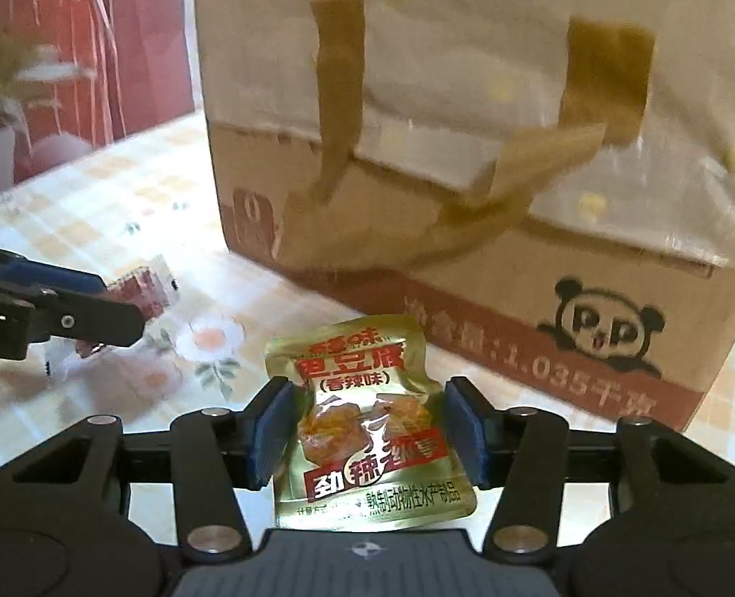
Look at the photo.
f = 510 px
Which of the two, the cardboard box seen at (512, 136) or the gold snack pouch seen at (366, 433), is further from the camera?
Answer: the cardboard box
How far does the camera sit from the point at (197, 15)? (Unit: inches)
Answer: approximately 9.6in
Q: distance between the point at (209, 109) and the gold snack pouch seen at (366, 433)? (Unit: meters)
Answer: approximately 0.224m
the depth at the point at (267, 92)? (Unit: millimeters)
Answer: approximately 240mm
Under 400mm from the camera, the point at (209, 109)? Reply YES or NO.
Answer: YES
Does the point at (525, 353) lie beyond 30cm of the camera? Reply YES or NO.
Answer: NO
